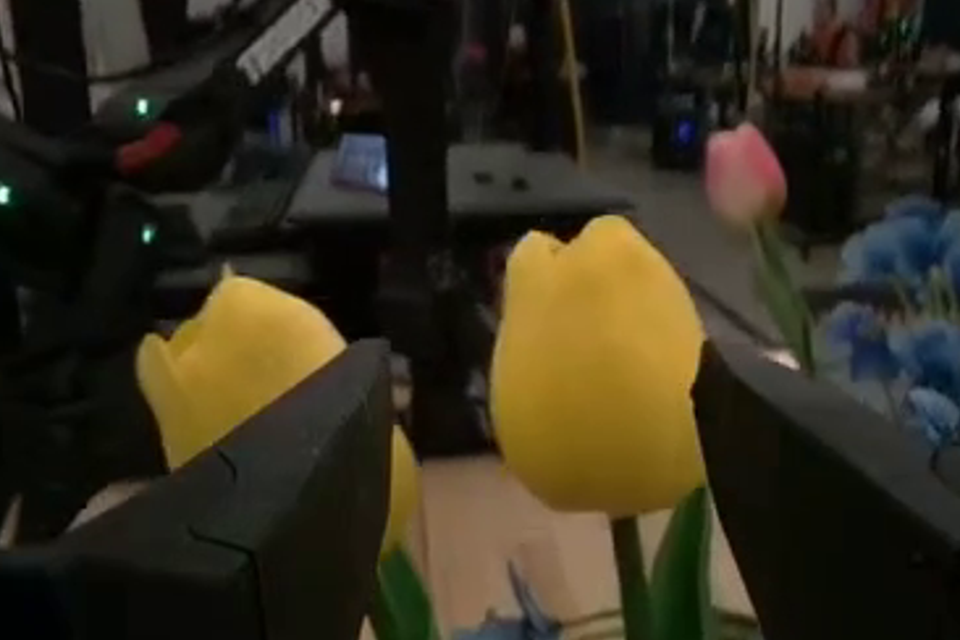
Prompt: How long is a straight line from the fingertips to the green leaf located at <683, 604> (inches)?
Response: 2.6in

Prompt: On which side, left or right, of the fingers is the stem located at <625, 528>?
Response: right

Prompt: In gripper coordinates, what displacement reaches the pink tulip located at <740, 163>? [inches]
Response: right 4.5in, down 2.2in, forward 11.2in

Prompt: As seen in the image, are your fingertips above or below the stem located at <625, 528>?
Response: above

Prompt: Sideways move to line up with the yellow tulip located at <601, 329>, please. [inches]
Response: right 0.3in

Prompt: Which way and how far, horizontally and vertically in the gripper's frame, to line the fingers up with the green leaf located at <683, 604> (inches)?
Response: right 1.0in, down 2.3in

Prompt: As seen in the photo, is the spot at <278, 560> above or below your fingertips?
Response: below

